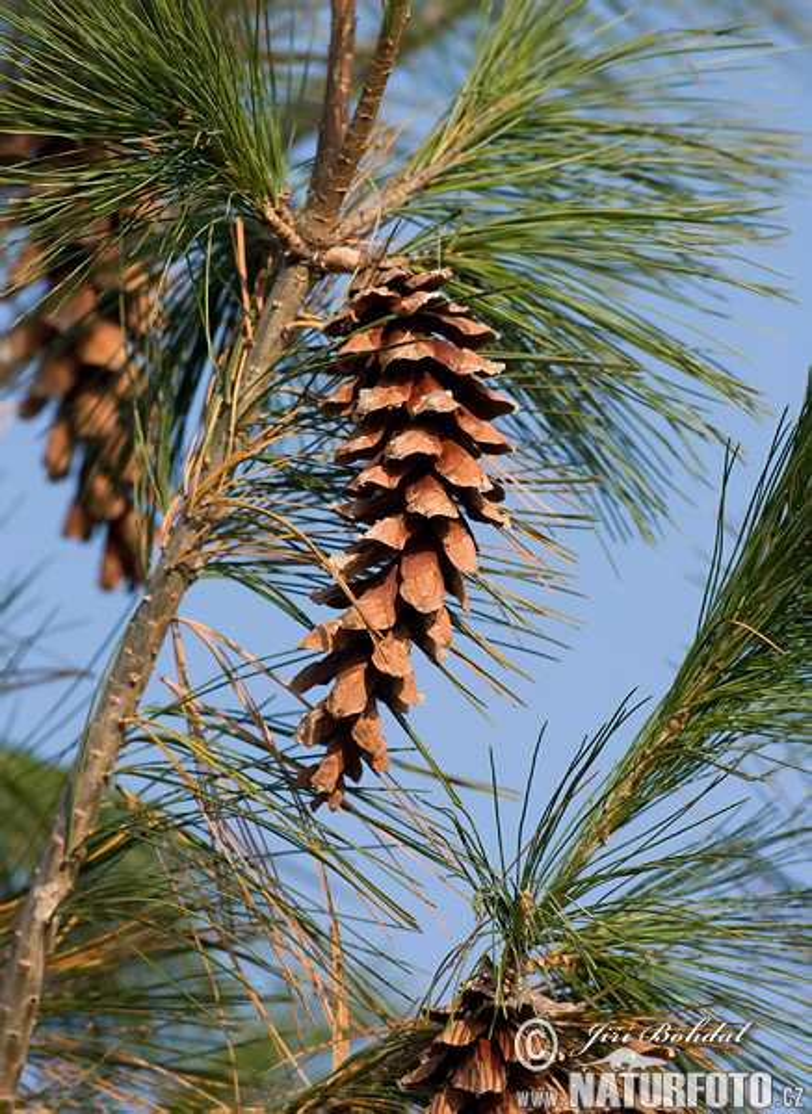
**I want to know how far the long brown pine cone at <400, 507> is from the camera. (Unit: cm) Just the number.**
63.1

**how far away is pixel <799, 652> from the camera in this shot
(Unit: cm) Just the number.**
62.0

**Looking at this photo, what's the depth of pixel <656, 765> in cm? Just the number.**
62.0

**Depth of pixel <526, 90> from the viewer in cm? Just the number.**
76.8

